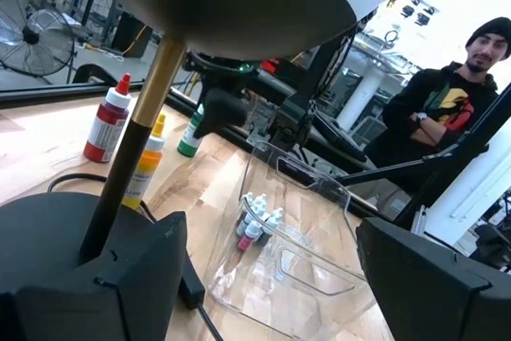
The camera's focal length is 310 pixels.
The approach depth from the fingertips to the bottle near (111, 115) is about 297 millimeters.
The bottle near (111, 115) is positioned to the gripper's left.
